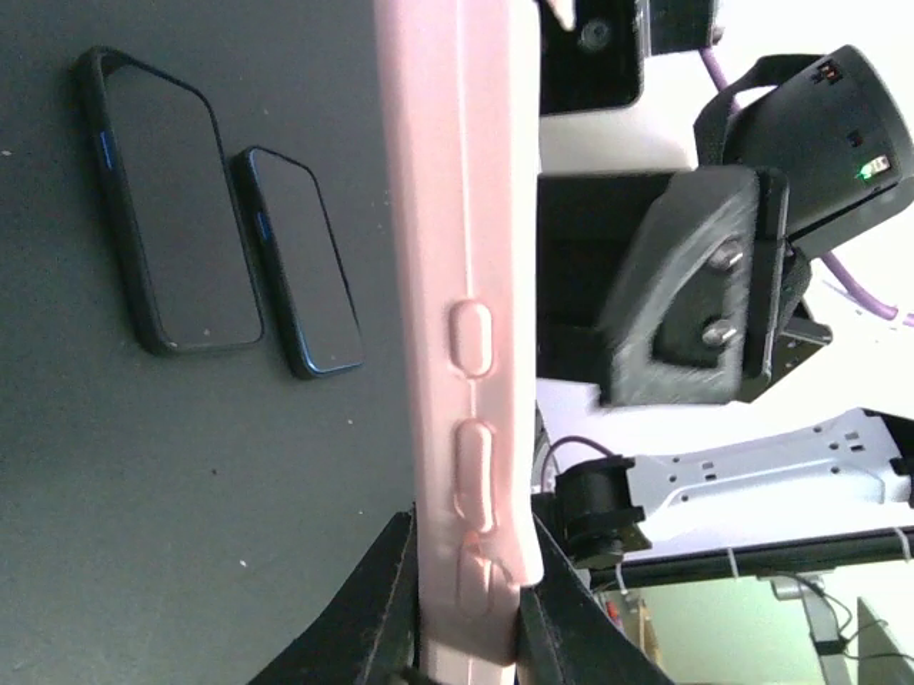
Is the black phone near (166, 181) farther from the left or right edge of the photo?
Right.
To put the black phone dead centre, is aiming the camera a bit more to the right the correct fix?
No.
